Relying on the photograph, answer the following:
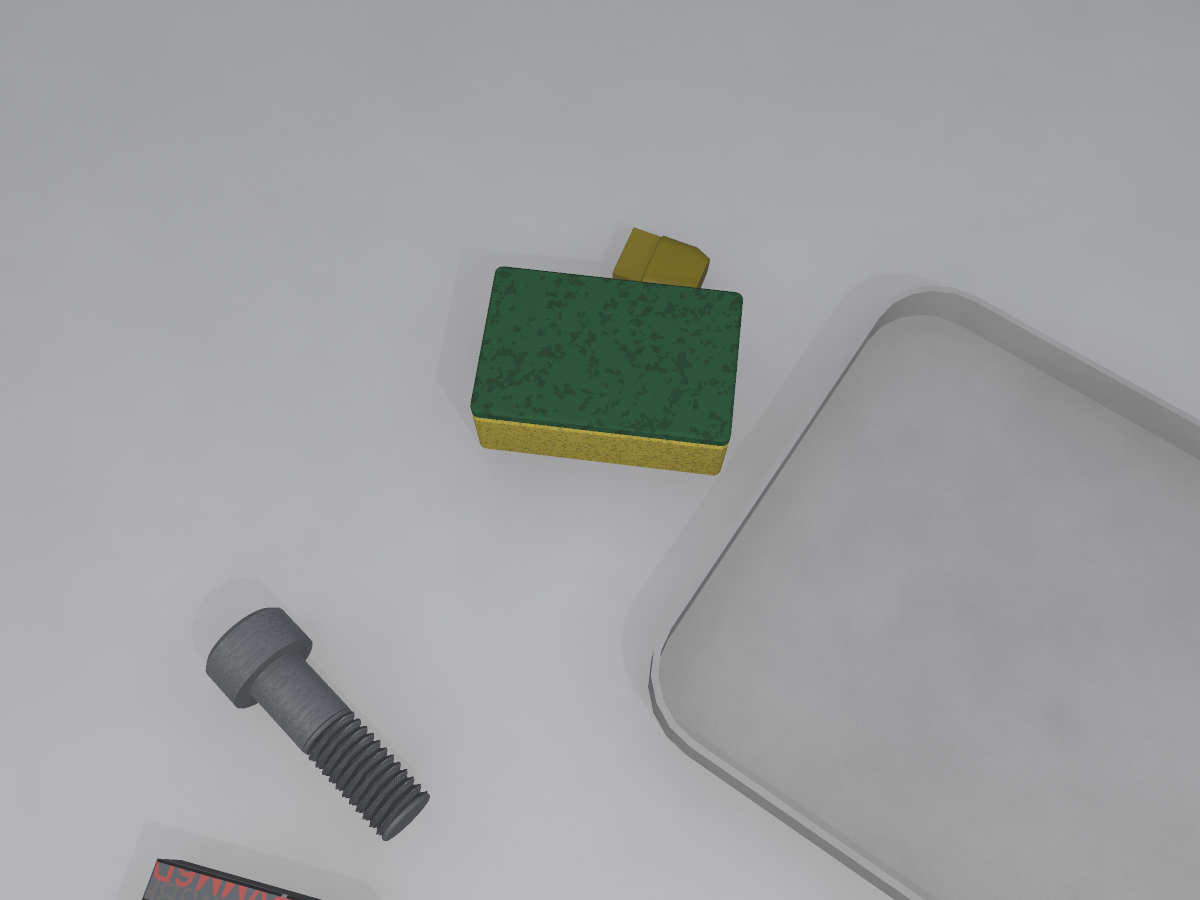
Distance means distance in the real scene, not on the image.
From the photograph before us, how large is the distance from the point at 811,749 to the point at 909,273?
0.190m

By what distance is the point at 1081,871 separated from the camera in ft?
1.141

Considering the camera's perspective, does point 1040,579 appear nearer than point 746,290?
Yes

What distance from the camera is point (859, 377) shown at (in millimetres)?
412

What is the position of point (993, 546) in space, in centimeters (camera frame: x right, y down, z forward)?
(13.9, 3.4, 38.7)

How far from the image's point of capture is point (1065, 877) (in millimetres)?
347

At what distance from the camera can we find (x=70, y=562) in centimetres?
38.8

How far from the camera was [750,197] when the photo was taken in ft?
1.460

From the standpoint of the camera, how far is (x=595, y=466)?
0.402 m

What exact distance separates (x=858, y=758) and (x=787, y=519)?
3.33 inches

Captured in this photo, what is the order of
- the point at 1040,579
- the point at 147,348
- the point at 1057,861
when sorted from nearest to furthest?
the point at 1057,861
the point at 1040,579
the point at 147,348

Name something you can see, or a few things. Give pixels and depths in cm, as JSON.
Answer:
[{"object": "plug", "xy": [661, 261], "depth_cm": 41.6}, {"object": "sponge", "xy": [608, 370], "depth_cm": 37.7}]

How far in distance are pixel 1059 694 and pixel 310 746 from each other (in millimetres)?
247

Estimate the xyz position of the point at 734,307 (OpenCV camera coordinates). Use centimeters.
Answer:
(4.7, -5.0, 38.6)

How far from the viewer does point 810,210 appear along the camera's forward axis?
1.452ft

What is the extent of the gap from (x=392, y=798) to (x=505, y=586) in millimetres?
82

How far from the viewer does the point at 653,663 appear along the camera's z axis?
35.4cm

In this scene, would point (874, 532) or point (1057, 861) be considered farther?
point (874, 532)
